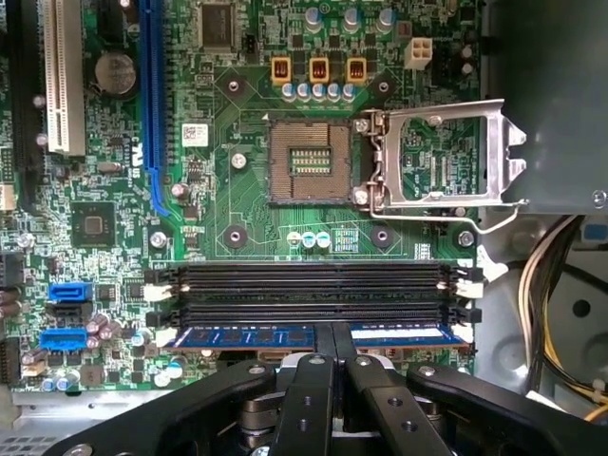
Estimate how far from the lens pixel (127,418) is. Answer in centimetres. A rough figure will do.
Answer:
9 cm
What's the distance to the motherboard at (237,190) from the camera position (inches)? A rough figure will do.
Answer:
8 in
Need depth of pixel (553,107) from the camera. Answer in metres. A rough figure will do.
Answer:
0.15 m
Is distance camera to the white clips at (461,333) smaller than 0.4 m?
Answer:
yes
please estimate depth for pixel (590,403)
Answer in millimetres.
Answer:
182 mm
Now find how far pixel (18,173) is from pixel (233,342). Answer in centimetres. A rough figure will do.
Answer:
13 cm
